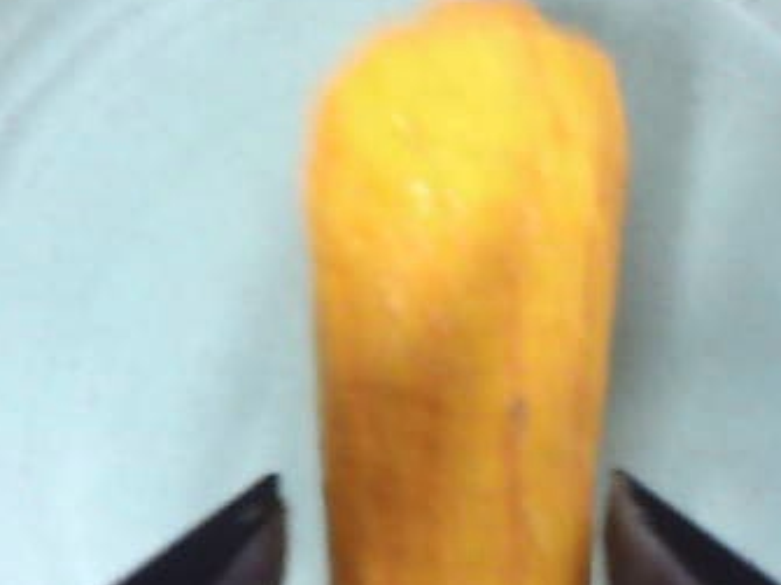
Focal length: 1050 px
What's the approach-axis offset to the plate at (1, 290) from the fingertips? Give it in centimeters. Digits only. 3.2
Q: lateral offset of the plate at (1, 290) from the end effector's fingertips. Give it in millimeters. left 67
